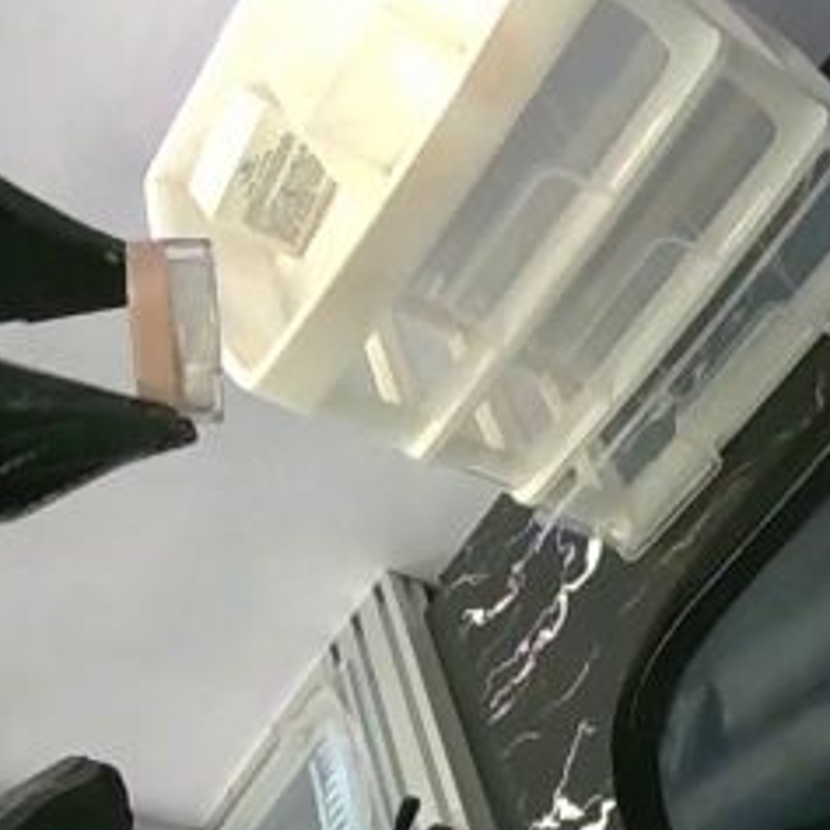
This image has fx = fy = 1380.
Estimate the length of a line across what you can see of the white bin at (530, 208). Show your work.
Actual size: about 30.9 cm
Edges: (235, 14), (768, 387)
Apparent size = sqrt((768 - 235)^2 + (387 - 14)^2) = 651 px
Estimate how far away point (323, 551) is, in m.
0.918
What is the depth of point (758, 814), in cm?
50.7
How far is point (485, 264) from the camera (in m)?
0.587
